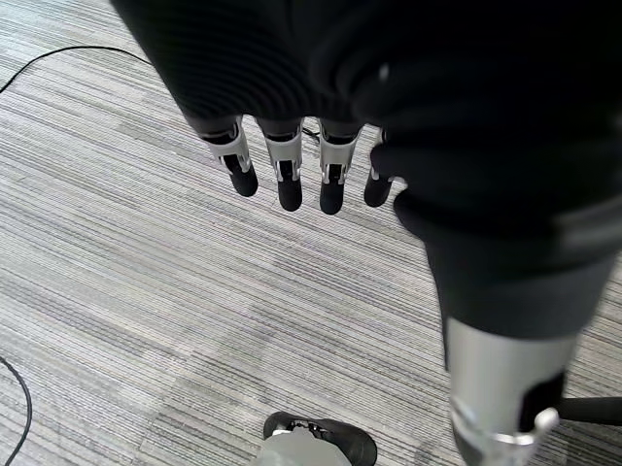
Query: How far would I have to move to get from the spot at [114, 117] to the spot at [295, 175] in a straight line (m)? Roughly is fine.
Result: 0.74
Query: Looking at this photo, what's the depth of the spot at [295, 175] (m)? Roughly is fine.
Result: 0.19
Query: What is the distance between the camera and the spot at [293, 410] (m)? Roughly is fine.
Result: 0.47
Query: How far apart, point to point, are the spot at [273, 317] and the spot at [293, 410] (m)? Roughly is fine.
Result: 0.15
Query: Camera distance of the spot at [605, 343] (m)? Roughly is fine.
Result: 0.55
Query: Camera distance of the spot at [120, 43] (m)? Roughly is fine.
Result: 0.80
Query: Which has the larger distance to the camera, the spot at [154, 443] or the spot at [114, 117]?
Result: spot at [114, 117]
